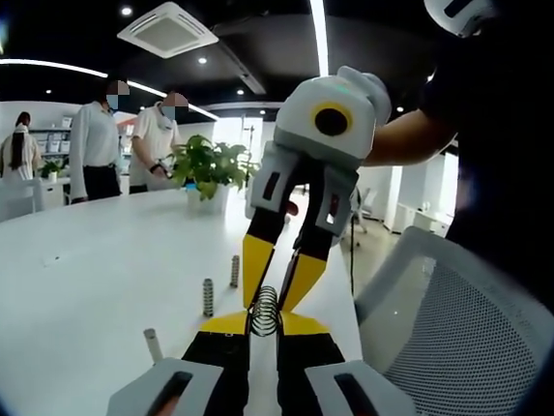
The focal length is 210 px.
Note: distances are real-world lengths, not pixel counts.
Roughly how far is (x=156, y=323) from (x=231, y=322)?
0.649 ft

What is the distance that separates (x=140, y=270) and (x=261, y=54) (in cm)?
370.0

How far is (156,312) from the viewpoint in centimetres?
21.9

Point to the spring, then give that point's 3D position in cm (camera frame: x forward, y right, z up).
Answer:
(267, 311), at (11.6, -0.6, -6.4)

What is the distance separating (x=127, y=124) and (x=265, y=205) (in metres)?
5.273

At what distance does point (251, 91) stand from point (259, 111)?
80.6cm

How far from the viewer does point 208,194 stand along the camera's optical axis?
773mm

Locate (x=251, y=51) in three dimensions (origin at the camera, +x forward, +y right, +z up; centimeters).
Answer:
(268.9, -38.0, 263.9)

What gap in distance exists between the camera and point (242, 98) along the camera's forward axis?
4.608 metres

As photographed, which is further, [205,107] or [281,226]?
[205,107]

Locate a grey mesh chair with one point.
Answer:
(455,336)

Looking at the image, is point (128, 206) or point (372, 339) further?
point (128, 206)

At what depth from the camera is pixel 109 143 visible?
84.3cm

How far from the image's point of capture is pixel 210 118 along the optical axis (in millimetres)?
5419

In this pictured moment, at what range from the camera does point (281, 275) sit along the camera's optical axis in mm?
395

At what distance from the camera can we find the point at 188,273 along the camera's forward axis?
344 millimetres

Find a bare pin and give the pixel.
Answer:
[153, 345]

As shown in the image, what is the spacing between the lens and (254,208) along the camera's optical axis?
146mm

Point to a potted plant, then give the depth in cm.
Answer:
[209,166], 77.0 cm

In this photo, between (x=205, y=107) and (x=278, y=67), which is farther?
(x=205, y=107)

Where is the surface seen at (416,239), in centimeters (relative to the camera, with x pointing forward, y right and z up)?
(27.2, 22.6, -4.7)
